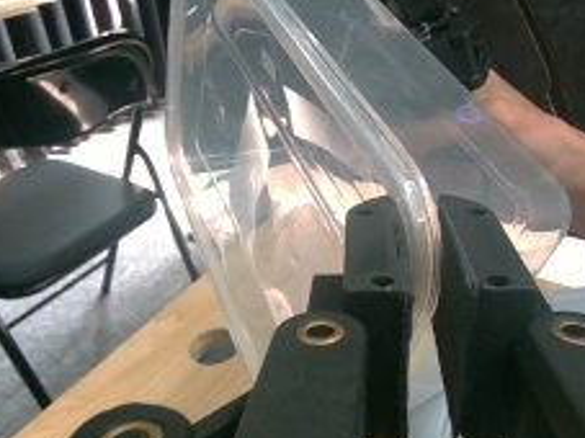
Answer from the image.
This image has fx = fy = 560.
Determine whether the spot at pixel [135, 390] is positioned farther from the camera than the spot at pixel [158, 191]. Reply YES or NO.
NO

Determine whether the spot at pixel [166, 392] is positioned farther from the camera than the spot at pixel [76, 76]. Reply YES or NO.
NO

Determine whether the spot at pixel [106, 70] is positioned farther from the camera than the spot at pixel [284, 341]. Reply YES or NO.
YES

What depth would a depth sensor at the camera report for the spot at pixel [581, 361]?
about 2.5 in

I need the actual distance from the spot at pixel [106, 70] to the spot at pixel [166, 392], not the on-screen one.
about 25.3 in

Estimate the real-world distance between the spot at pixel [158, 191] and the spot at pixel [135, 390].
about 29.3 in

